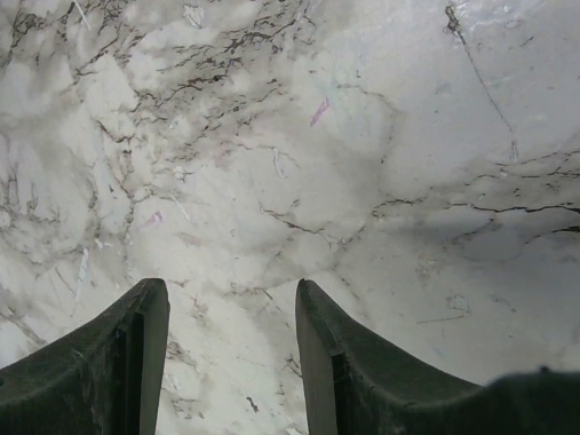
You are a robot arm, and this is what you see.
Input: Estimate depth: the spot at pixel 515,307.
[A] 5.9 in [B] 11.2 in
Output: A
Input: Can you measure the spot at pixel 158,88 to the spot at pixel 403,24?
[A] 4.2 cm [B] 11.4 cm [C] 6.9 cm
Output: B
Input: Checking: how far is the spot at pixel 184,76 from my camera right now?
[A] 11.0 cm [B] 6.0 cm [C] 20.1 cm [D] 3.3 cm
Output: C
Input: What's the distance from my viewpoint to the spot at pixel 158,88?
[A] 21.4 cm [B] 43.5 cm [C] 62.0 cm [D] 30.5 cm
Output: A
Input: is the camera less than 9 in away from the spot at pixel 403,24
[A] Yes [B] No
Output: A
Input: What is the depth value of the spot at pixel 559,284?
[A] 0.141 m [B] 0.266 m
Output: A
